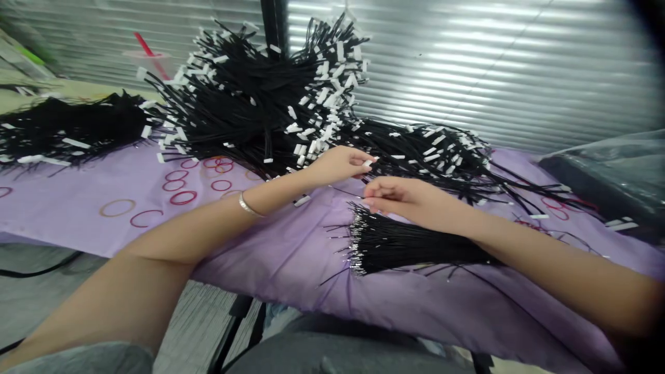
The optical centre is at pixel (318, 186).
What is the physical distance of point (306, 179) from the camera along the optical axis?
0.688 ft

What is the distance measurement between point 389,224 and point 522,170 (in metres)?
0.471

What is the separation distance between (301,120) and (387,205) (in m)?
0.277

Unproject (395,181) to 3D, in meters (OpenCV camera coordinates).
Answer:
(0.088, -0.008, 0.188)

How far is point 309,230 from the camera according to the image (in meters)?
0.260

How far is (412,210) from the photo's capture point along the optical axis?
0.179 meters

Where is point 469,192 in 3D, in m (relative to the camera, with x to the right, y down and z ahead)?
(0.326, 0.016, 0.355)

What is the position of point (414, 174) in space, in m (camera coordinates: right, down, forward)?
(0.218, -0.036, 0.374)

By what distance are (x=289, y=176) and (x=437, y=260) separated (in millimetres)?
271

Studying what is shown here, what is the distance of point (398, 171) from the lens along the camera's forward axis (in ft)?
1.247

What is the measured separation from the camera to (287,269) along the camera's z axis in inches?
8.59

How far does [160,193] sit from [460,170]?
2.116 feet

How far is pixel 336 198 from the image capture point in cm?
31.3

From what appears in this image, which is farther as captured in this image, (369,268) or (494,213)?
(494,213)

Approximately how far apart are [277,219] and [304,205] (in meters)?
0.057

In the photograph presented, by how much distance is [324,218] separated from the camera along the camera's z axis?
10.99 inches

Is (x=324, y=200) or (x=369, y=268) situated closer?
(x=369, y=268)

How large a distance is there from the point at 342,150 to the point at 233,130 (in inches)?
9.71

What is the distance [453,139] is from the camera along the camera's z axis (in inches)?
16.18

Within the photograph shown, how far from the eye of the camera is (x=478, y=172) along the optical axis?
38.7 cm
